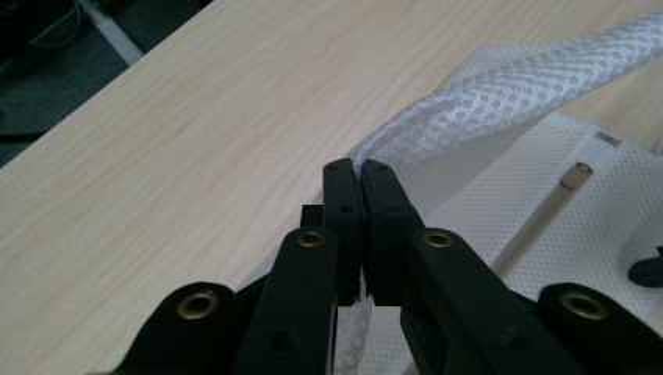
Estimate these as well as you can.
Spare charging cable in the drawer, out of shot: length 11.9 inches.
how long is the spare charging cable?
11.9 inches

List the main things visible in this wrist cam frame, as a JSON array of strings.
["black gripper", "white mesh fabric item", "zipper", "light wood tabletop", "dark floor"]

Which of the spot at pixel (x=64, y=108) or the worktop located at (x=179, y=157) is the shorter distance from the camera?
the worktop located at (x=179, y=157)

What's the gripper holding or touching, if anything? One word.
Mesh

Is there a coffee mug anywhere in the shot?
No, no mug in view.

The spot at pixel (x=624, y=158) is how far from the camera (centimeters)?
24.8 cm

